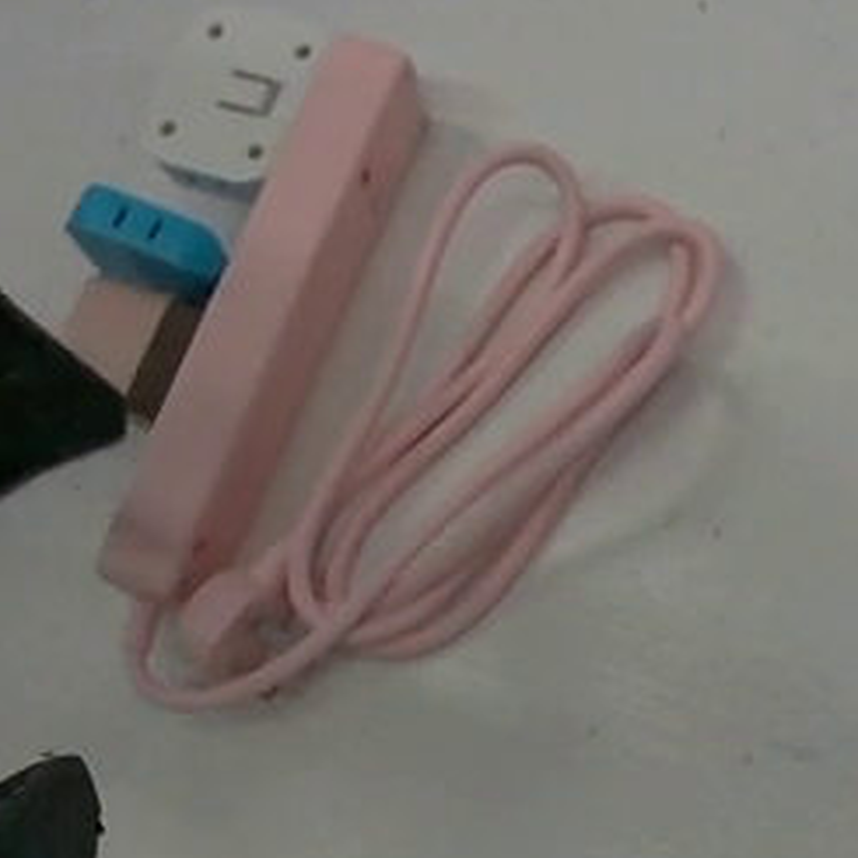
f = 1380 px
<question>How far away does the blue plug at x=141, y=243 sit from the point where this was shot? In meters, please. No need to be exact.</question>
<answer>about 0.43 meters</answer>
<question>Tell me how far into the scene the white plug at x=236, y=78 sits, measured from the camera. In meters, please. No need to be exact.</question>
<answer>about 0.47 meters</answer>
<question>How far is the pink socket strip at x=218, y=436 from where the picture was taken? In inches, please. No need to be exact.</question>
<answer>about 17 inches</answer>
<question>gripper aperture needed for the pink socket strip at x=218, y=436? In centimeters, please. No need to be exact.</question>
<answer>about 4 centimeters</answer>
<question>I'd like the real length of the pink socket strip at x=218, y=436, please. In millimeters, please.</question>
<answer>about 199 millimeters</answer>
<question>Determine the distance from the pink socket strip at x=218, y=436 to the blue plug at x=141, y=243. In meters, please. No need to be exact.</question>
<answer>about 0.07 meters</answer>
